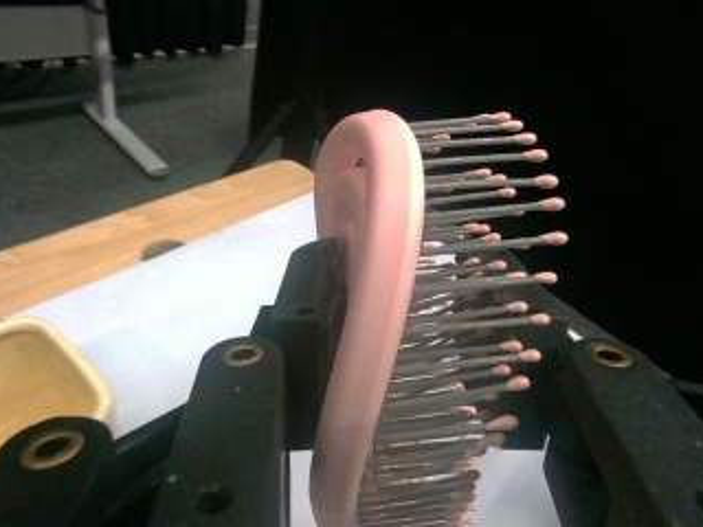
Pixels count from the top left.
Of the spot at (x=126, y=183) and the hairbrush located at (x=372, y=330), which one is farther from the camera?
The spot at (x=126, y=183), it's more distant.

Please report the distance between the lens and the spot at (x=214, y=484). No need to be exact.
It's roughly 5 cm from the lens.

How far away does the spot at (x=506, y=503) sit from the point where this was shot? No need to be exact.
34 cm.

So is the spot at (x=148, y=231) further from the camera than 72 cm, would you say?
no

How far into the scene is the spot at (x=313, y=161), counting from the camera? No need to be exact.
The spot at (x=313, y=161) sits about 165 cm away.

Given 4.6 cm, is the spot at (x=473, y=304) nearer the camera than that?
no

